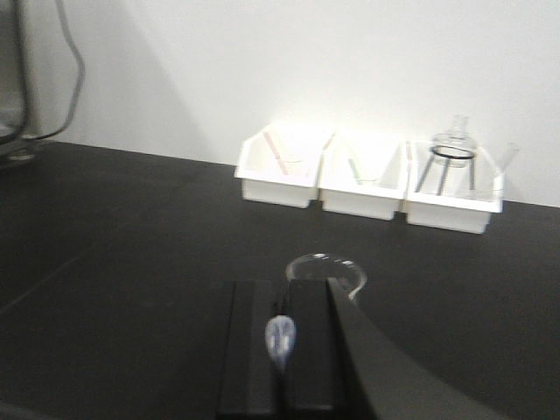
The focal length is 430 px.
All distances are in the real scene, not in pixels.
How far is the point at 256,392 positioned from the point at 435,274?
1.983 feet

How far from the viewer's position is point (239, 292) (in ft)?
0.360

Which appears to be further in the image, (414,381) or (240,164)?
(240,164)

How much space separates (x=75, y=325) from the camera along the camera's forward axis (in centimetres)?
48.5

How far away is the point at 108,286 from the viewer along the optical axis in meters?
0.558

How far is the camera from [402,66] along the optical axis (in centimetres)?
89.9

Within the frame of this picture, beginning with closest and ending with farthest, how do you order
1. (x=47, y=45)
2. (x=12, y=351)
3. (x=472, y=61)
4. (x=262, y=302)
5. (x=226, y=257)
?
(x=262, y=302) → (x=12, y=351) → (x=226, y=257) → (x=472, y=61) → (x=47, y=45)

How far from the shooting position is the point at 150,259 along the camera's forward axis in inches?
24.64

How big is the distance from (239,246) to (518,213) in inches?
22.56

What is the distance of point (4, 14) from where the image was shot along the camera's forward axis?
88.9cm

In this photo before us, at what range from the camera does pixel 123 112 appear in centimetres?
109.2

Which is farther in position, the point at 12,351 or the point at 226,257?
the point at 226,257

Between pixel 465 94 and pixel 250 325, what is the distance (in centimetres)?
91.2

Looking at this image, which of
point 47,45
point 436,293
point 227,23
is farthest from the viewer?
point 47,45

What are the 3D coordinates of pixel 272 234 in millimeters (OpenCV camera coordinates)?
(-11, 63, 721)

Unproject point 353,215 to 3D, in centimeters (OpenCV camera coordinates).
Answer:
(14.1, 3.6, 81.2)

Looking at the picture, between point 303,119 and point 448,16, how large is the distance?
0.356m

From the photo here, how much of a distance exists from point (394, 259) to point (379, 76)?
434 millimetres

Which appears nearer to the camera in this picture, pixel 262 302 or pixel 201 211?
pixel 262 302

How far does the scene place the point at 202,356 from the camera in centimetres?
8.7

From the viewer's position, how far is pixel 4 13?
889mm

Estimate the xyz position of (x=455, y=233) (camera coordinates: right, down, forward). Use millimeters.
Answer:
(310, 65, 762)

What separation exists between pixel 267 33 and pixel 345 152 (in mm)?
312
